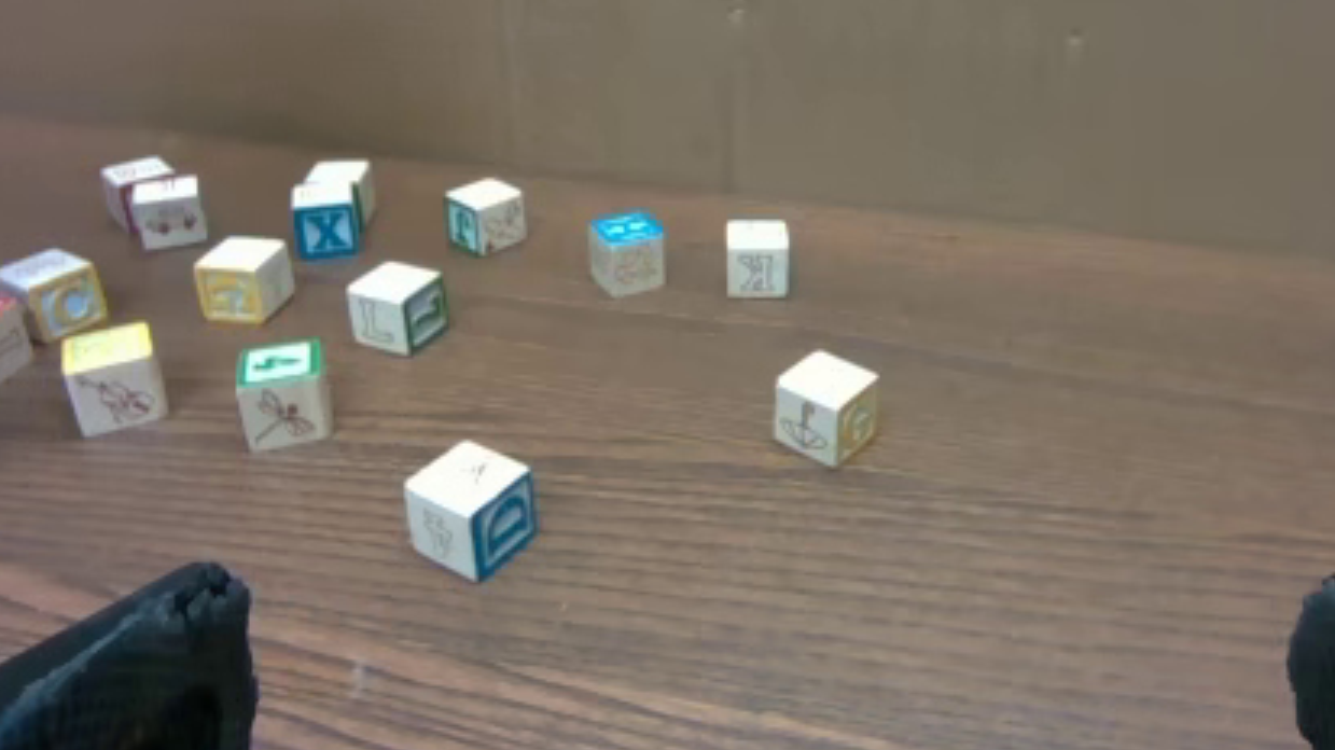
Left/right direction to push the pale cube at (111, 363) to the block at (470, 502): right.
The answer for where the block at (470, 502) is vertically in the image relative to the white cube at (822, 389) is down.
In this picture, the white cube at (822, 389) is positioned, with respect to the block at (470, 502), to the right.
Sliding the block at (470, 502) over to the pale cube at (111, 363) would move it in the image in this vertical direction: up.
